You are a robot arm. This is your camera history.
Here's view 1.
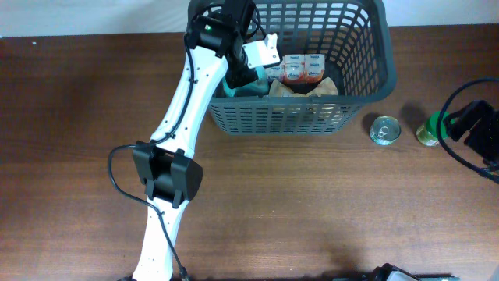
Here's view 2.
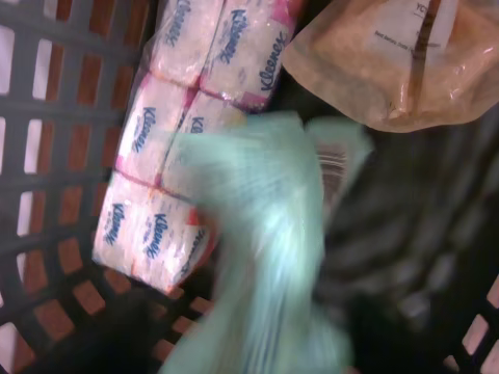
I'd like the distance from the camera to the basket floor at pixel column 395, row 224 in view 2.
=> 21.6 cm
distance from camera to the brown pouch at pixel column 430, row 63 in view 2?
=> 14.7 cm
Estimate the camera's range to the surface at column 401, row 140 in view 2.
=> 20.4 cm
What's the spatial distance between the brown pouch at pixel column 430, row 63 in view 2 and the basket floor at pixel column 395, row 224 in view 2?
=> 10.6 cm
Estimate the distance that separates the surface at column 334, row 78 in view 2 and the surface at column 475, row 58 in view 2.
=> 6.1 cm
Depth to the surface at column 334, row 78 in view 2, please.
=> 16.2 cm
